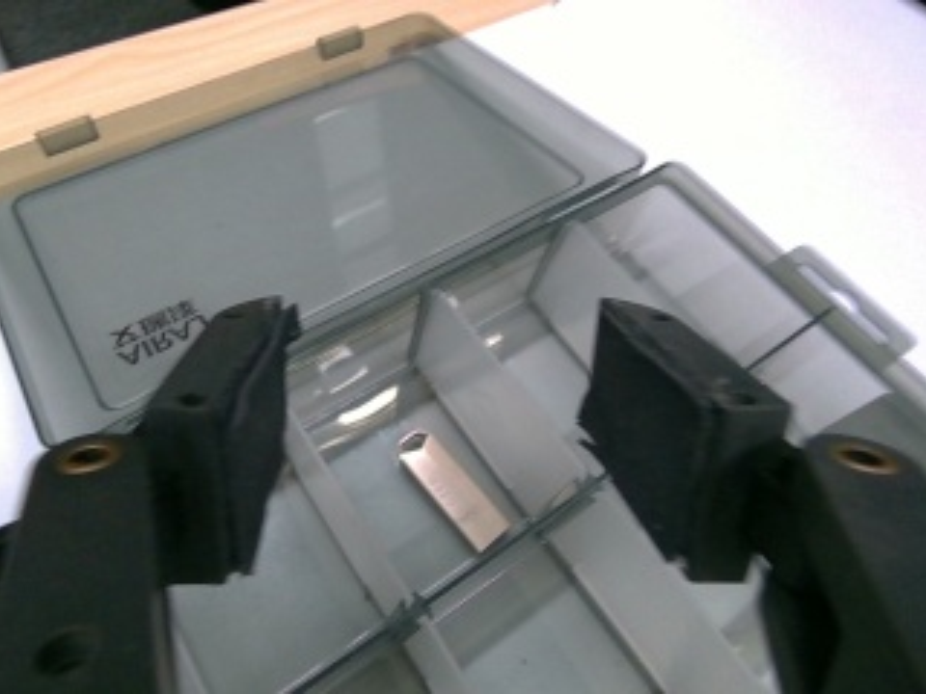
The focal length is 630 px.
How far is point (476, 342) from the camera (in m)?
0.156
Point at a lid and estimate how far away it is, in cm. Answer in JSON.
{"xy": [299, 180], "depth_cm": 22.8}
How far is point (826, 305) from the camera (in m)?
0.180
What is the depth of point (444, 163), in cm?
23.6
